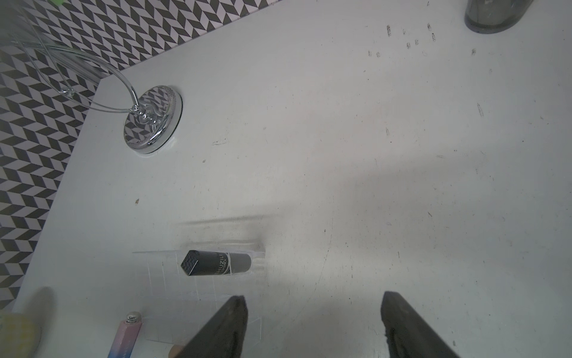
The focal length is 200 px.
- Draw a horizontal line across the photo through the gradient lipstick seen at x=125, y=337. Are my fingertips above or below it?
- Above.
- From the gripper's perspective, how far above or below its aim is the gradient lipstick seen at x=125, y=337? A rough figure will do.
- Down by 22 centimeters.
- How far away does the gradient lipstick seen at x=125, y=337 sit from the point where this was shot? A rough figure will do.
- 28 centimeters.
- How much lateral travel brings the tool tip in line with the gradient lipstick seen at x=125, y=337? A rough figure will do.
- Left by 26 centimeters.
